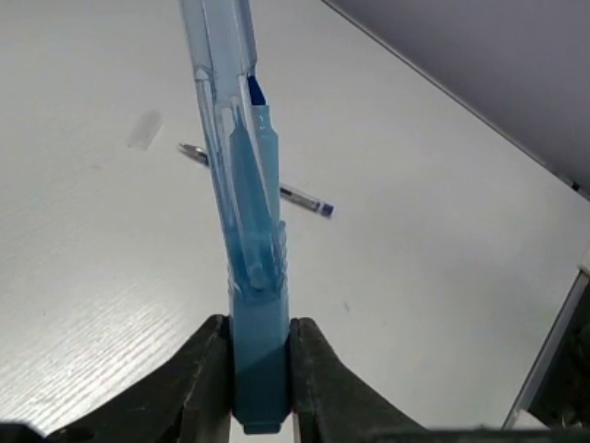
| the spot at pixel column 43, row 420 depth from viewpoint | 294 mm |
| the spot at pixel column 492, row 2 depth | 690 mm |
| estimated 3D distance, the spot at pixel column 43, row 420 to the spot at pixel column 260, row 439 | 121 mm |
| the spot at pixel column 589, row 361 camera depth | 453 mm |
| larger camera distance the spot at pixel column 579, row 94 or the spot at pixel column 260, row 439 | The spot at pixel column 579, row 94 |
| distance camera to the spot at pixel column 307, row 27 | 681 mm |
